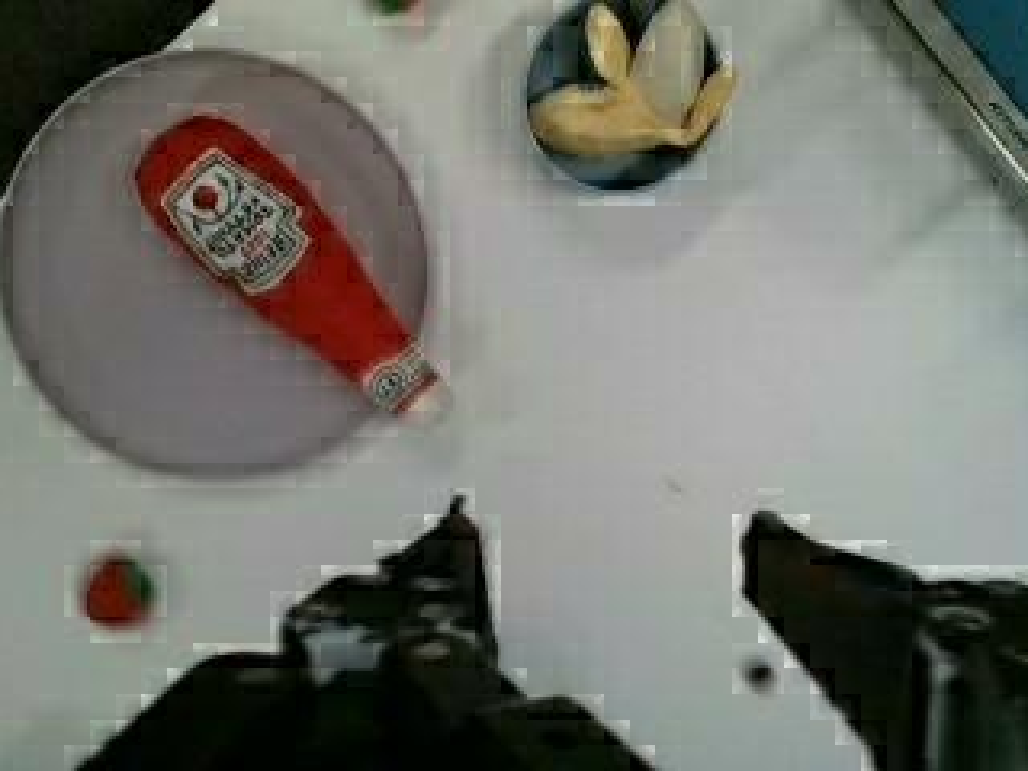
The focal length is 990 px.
Prompt: distance from the plate @ (x=101, y=345) to the strawberry @ (x=117, y=589)?
Response: 0.143 m.

Prompt: Width of the strawberry please.
Response: 0.042 m.

Prompt: Distance, the small blue bowl @ (x=634, y=171) to the ketchup @ (x=284, y=268)?
Response: 0.213 m.

